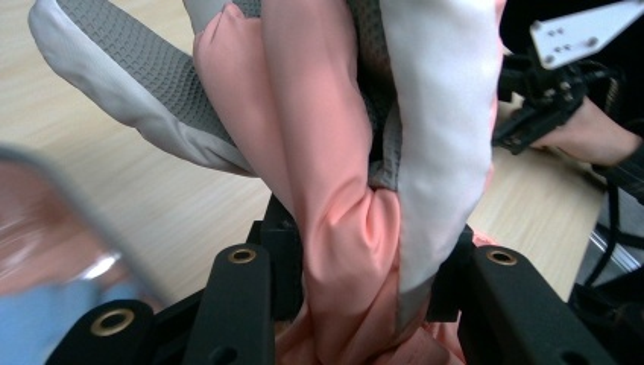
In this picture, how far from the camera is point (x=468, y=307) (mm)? Approx. 74mm.
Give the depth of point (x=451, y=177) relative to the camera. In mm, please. Approx. 65mm.
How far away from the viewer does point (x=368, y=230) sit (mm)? Approx. 71mm.
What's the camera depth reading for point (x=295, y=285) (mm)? Approx. 82mm.
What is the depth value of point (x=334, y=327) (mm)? Approx. 80mm.
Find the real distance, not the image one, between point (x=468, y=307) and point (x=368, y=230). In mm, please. Approx. 30mm.
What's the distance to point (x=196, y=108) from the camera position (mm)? Approx. 87mm.
